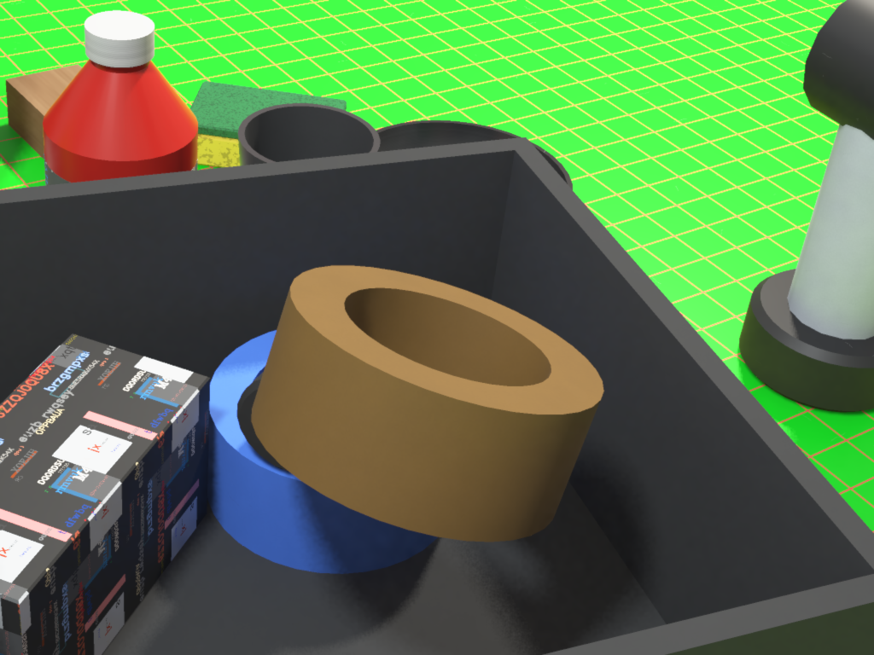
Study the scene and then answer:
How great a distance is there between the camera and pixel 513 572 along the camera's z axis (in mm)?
621

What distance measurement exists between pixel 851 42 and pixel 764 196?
0.253 m

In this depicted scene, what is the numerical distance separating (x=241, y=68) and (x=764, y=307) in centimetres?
40.7

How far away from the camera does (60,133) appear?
2.147 feet

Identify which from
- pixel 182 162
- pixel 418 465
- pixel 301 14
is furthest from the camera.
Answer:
pixel 301 14

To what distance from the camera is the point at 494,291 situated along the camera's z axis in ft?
2.361

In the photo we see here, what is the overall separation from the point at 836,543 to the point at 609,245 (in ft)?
0.578

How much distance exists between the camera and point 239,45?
1007 mm

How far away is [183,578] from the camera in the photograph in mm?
598

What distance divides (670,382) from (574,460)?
0.274ft

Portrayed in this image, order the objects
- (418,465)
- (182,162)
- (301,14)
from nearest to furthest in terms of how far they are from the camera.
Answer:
(418,465), (182,162), (301,14)

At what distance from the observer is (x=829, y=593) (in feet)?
1.520

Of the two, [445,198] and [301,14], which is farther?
[301,14]

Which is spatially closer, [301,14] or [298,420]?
[298,420]

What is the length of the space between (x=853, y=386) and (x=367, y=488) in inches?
13.44

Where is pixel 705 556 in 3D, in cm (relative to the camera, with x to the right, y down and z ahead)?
(10.3, 8.8, 57.0)

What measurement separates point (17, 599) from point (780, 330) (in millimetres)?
407

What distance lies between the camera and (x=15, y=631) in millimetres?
488

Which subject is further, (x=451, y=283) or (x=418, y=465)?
(x=451, y=283)

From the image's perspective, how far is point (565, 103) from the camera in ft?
3.246

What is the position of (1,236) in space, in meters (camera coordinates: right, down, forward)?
(-0.177, -0.037, 0.602)

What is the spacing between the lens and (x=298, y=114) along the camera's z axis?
70.7 cm

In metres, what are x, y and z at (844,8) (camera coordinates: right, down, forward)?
(0.186, -0.146, 0.675)
